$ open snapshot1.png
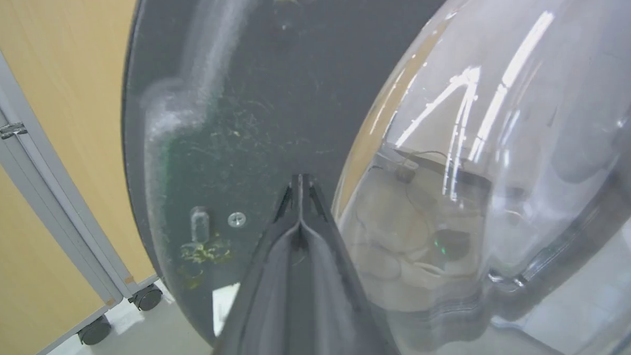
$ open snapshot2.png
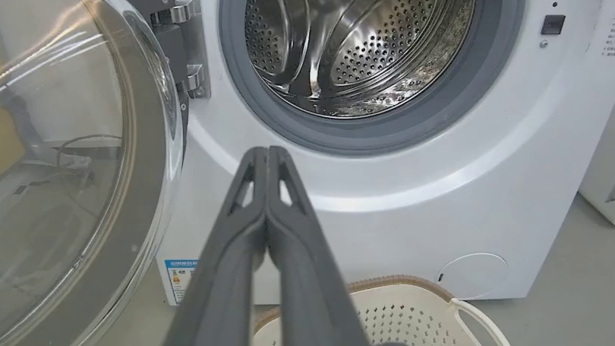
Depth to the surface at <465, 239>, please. 574 millimetres
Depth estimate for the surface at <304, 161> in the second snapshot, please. 498 millimetres
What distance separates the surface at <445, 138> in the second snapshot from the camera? 495 millimetres
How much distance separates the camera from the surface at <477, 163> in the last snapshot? 511 millimetres
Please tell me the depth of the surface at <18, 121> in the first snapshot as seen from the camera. 409 millimetres
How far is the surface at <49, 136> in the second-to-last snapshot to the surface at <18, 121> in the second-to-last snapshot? 51 millimetres
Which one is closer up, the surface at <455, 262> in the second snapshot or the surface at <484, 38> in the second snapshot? The surface at <484, 38> in the second snapshot
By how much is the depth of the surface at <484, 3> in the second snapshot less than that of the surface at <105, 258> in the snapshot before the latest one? 158 millimetres
